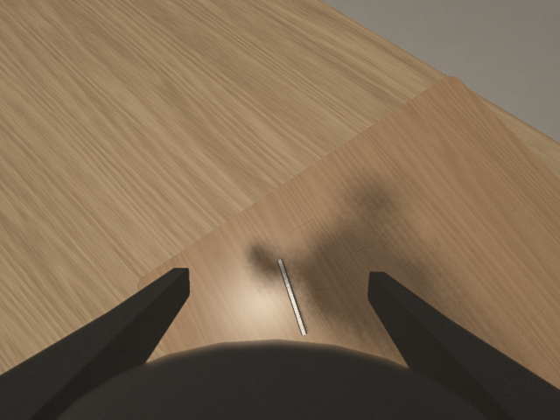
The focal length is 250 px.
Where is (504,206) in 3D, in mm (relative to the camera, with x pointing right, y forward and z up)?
(182, 202, 3)

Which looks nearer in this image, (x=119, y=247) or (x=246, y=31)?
(x=119, y=247)

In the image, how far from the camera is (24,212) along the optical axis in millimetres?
248

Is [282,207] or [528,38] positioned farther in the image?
[528,38]

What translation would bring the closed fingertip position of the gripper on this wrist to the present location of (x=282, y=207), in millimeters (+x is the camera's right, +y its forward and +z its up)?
(2, 95, 39)

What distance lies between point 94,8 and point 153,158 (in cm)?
21.1

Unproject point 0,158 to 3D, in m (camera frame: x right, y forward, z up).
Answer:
(-0.296, 0.263, 0.054)

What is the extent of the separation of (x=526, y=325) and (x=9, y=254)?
451mm

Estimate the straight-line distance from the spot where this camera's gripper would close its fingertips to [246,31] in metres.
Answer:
0.26

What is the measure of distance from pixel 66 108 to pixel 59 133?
1.16 inches

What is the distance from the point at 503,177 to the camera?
206mm

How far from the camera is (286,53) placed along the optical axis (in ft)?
0.82

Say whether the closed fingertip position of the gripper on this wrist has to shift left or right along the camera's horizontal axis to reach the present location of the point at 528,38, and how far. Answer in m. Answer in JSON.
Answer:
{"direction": "right", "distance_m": 0.910}

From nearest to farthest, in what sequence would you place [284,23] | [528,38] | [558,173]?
[558,173] < [284,23] < [528,38]

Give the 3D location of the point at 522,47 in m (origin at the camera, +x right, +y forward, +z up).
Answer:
(0.883, 0.906, 0.591)

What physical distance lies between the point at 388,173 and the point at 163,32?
0.28 metres

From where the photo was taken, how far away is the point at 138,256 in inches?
8.94

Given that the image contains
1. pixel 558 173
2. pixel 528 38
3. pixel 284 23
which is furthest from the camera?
pixel 528 38

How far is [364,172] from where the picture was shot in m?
0.22

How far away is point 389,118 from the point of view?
0.741ft

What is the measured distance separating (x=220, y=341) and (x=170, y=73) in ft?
0.88

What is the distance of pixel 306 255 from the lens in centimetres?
21.1

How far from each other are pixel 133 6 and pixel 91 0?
0.06m

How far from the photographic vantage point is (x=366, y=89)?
234 mm

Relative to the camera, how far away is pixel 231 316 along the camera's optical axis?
208 millimetres

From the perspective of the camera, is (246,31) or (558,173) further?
(246,31)
